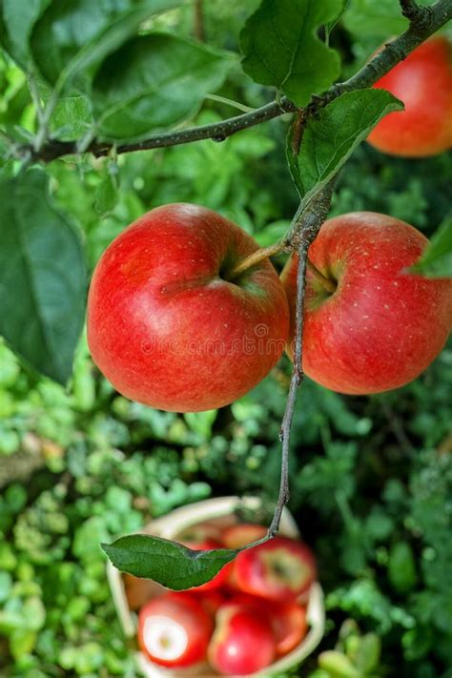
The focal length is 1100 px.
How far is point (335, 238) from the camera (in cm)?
49.4
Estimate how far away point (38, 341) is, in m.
0.320
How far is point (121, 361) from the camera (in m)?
0.464
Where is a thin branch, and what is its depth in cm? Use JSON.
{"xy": [305, 240], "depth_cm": 41.4}
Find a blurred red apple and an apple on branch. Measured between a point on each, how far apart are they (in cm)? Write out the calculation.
Blurred red apple: pixel (276, 569), depth: about 101.0 cm
Apple on branch: pixel (185, 312), depth: about 44.5 cm
Gap in the image plane: about 23.2 cm
Depth gap = 101.0 - 44.5 = 56.5 cm
Distance = sqrt(gap in the image plane^2 + depth gap^2) = sqrt(23.2^2 + 56.5^2) = 61.1 cm
